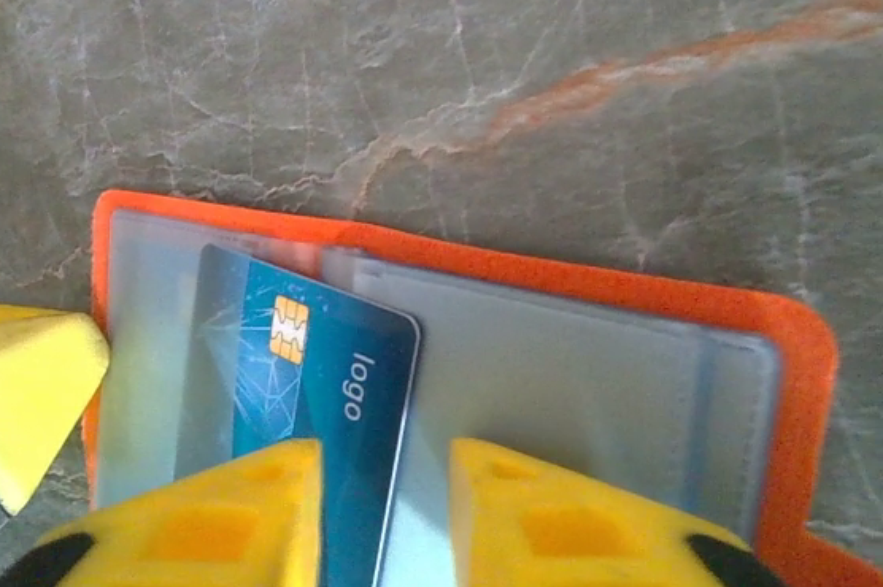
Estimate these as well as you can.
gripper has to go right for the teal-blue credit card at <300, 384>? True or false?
False.
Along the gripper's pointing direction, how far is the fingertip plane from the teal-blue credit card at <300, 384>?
About 0.8 in.
